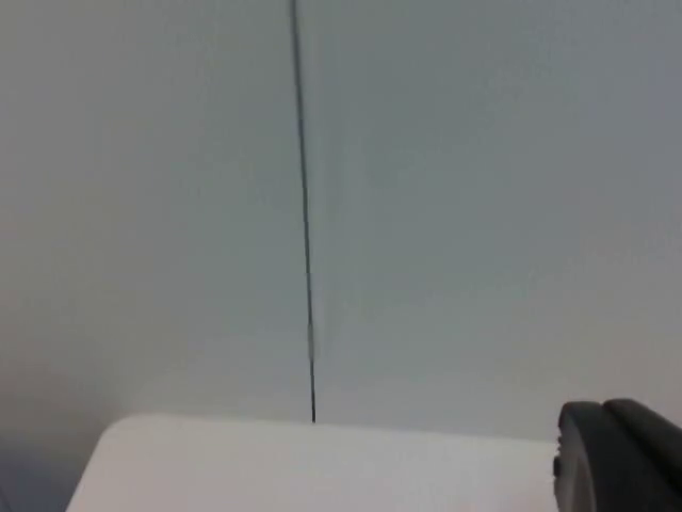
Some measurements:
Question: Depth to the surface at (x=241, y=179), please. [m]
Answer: 0.492 meters

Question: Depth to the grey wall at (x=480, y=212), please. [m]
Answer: 0.498 meters

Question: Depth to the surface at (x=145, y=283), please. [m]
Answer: 0.565 meters

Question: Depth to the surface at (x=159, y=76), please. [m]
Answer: 0.444 meters

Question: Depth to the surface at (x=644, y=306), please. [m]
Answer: 0.546 meters

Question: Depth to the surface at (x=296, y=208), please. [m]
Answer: 0.506 meters

